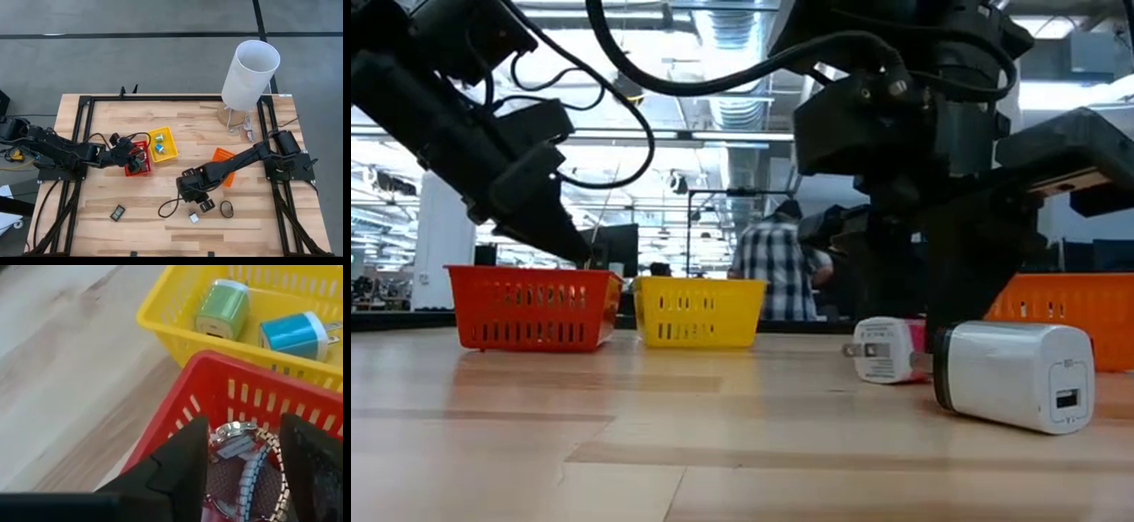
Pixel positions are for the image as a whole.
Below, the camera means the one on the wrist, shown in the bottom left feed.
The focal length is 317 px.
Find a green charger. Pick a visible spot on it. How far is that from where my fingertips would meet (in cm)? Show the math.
Where the fingertips would meet: pixel (247, 429), depth ≈ 11.0 cm
Green charger: pixel (223, 309), depth ≈ 20.2 cm
Forward = object depth − fingertip depth = 20.2 − 11.0 = 9.2 cm
Right of the fingertips ≈ -0.7 cm
Down from the fingertips ≈ -6.1 cm
Straight-line distance = √(forward² + right² + down²) = √(9.2² + (-0.7)² + (-6.1)²) = 11.1 cm
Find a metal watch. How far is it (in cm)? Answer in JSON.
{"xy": [247, 479], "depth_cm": 13.8}
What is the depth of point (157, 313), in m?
0.181
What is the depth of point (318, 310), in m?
0.234
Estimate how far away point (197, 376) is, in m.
0.150
